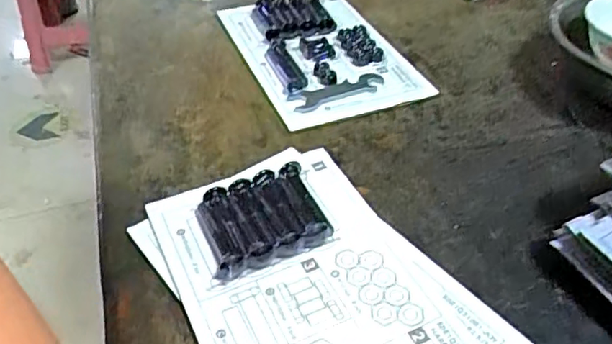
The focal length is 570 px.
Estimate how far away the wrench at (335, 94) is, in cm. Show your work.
Edges: (294, 108), (383, 83)
Real size parallel to the image plane ≈ 8.7 cm
Size in pixels = √((383 - 294)² + (108 - 83)²) = 92 px
Depth = focal length × real size / size in pixels = 570 × 8.7 / 92 = 53.9 cm
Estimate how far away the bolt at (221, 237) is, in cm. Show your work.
Edges: (212, 187), (238, 269)
Real size parallel to the image plane ≈ 6.0 cm
Size in pixels = √((238 - 212)² + (269 - 187)²) = 86 px
Depth = focal length × real size / size in pixels = 570 × 6.0 / 86 = 39.8 cm
